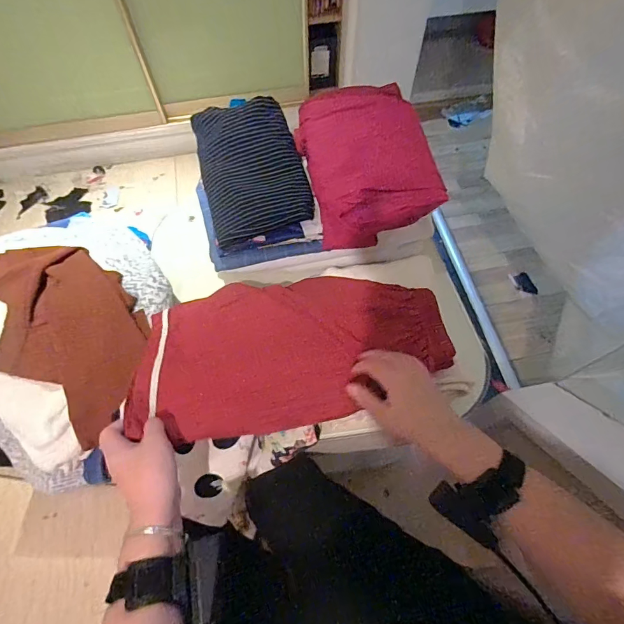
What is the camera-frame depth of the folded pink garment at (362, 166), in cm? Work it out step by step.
Edges: (331, 89), (373, 246)
Actual size parallel to the image plane ≈ 26.0 cm
Size in the image = √((373 - 331)² + (246 - 89)²) = 163 px
Focal length ≈ 380 px
Distance = focal length × actual size / size in the image = 380 × 26.0 / 163 = 60.6 cm
